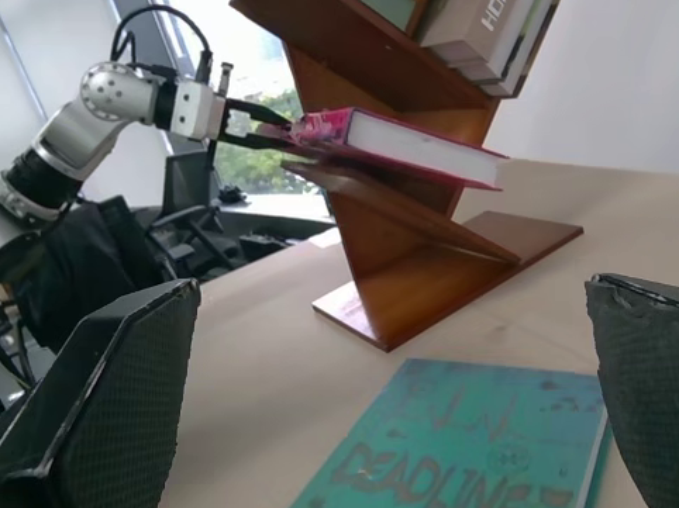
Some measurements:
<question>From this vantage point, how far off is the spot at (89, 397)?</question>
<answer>6.3 centimetres</answer>
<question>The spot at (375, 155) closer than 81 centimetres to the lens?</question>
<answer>Yes</answer>
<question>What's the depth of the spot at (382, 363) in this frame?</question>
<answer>51.0 centimetres</answer>
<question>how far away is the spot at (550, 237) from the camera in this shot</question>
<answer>60.9 centimetres</answer>
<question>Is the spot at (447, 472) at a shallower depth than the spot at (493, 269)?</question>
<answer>Yes</answer>
